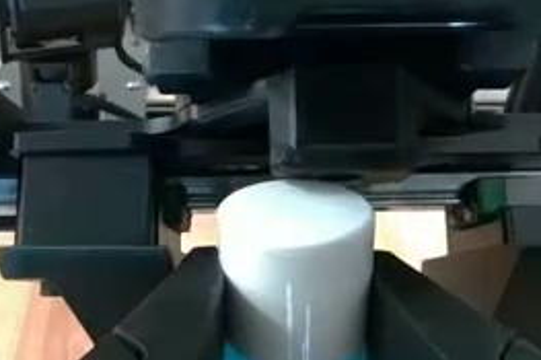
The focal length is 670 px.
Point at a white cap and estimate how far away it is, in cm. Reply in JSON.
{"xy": [297, 225], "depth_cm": 8.9}
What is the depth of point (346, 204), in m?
0.095
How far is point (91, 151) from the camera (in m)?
0.119
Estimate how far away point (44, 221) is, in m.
0.112
